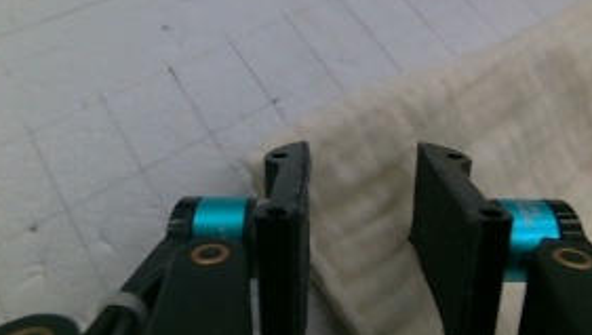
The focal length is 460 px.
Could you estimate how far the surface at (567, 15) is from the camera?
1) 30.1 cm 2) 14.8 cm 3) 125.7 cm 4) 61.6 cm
2) 14.8 cm
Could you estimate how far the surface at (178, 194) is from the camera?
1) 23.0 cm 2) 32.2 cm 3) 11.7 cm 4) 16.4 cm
3) 11.7 cm
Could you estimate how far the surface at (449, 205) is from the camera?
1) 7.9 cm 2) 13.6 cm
1) 7.9 cm
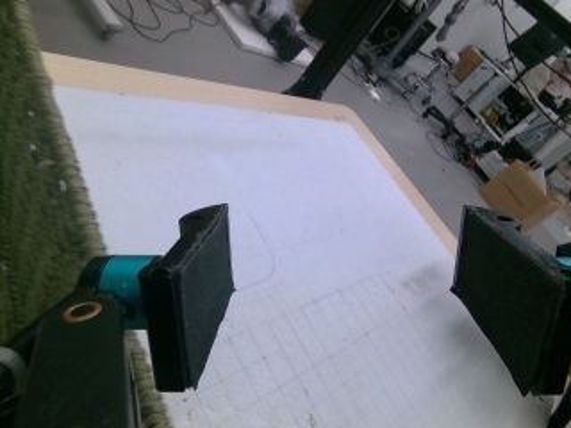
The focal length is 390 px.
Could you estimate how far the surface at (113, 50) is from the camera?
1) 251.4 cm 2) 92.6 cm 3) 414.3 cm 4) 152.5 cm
4) 152.5 cm
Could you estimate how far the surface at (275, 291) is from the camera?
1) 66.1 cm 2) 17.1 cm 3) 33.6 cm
3) 33.6 cm
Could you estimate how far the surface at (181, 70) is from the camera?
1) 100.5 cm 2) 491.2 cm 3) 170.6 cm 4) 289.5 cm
3) 170.6 cm
